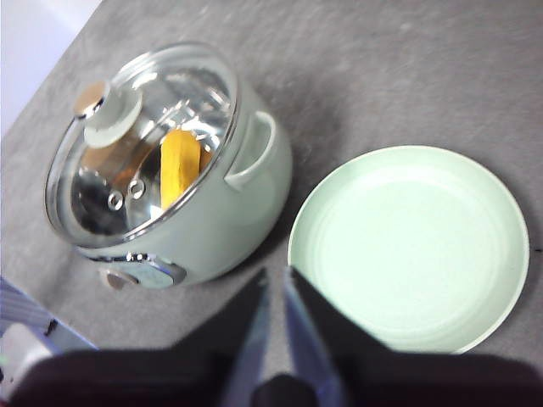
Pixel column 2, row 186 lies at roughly 0.777 m from the camera.
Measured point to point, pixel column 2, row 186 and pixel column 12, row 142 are 0.131 m apart.
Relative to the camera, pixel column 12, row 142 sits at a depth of 0.853 m.
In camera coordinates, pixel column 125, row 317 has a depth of 0.471 m.
